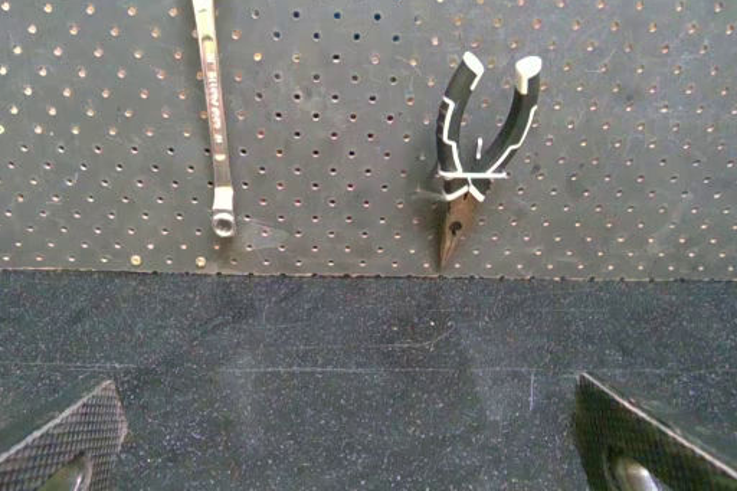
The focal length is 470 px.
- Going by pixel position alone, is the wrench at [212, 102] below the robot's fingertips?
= no
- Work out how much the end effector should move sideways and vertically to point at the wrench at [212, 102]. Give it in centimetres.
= 9.7 left, then 1.4 up
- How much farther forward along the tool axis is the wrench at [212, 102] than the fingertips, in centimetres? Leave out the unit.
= 23.7
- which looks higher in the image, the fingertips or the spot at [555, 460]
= the fingertips
